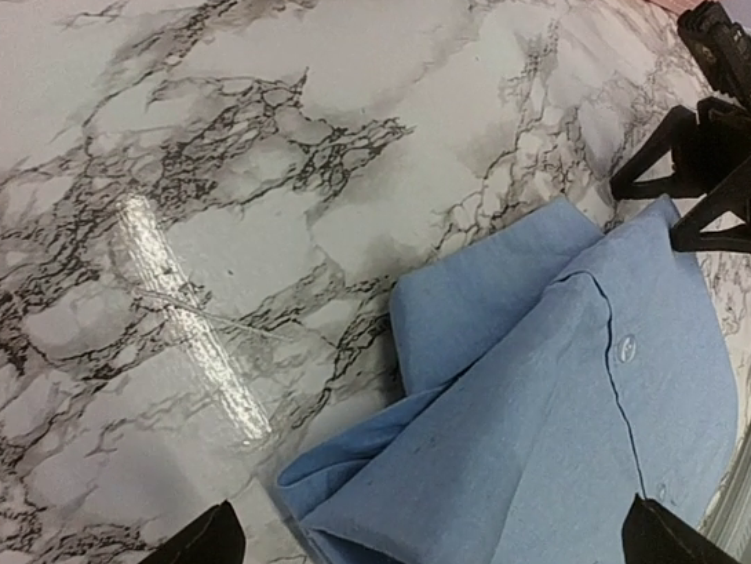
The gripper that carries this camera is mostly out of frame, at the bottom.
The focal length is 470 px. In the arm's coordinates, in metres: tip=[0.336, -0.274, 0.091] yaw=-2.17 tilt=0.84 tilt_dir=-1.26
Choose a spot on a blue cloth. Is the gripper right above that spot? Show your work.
Blue cloth: at (572, 385)
Where the gripper would land: (356, 500)
Gap right in the picture: about 0.097 m
Gap up in the picture: about 0.032 m
Picture right, in the arm's axes = (cos(yaw), sin(yaw)) = (cos(-2.17), sin(-2.17)) = (-0.564, -0.826)
Picture up, in the arm's axes = (-sin(yaw), cos(yaw)) = (0.826, -0.564)
Move = gap right * picture right + gap up * picture up = 0.097 * (-0.564, -0.826) + 0.032 * (0.826, -0.564) = (-0.028, -0.098) m
Goal = tip + move = (0.336, -0.274) + (-0.028, -0.098) = (0.308, -0.372) m
Length of the move = sqrt((-0.028)^2 + (-0.098)^2) = 0.102 m
Lined up (within 0.02 m)? 0.102 >= 0.02, so no
